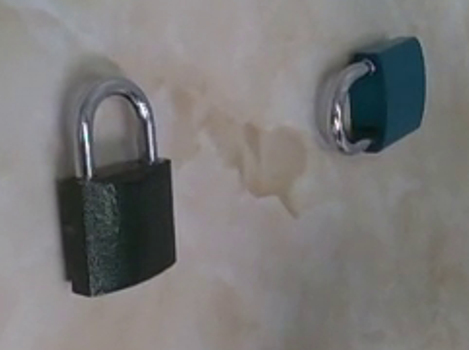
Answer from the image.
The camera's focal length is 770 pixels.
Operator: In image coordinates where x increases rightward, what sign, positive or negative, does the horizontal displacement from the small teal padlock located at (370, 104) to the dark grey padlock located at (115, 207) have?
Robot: negative
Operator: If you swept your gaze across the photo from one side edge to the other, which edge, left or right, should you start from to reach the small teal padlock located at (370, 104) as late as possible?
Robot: left
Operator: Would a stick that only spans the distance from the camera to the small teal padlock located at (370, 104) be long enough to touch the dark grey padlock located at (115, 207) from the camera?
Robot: yes
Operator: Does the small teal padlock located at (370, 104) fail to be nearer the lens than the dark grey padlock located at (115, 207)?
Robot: yes
